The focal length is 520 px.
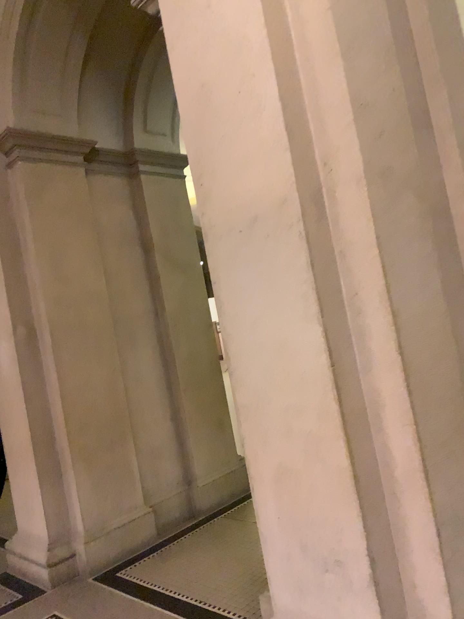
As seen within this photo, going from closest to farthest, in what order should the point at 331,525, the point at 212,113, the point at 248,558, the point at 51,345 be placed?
the point at 331,525 < the point at 212,113 < the point at 248,558 < the point at 51,345

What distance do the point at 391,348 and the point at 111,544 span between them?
2.85 meters

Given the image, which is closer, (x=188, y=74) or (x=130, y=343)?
(x=188, y=74)

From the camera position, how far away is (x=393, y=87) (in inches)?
89.3

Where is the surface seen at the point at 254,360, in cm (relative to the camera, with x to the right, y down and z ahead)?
(9, 24, 214)

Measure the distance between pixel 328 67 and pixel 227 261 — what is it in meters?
0.85

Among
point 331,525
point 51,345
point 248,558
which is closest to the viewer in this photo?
point 331,525

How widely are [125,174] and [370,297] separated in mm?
3223

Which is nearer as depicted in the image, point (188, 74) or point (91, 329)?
point (188, 74)

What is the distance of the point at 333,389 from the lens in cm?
190

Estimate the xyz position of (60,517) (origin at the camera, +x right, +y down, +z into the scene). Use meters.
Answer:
(-1.22, 1.53, 3.67)

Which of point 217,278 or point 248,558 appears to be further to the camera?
point 248,558

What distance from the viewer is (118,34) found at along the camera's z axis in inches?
165

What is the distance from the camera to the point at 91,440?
3.82 m

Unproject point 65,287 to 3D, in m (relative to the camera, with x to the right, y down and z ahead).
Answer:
(-1.24, -0.11, 3.86)

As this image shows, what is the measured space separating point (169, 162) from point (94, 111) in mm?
829

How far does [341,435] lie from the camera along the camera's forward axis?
1.88 m

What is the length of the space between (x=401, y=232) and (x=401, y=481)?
3.21ft

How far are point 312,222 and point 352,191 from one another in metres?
0.19

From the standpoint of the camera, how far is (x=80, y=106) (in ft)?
13.6

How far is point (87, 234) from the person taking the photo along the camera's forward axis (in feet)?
13.5

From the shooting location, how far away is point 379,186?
2006mm

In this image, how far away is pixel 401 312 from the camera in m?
2.08
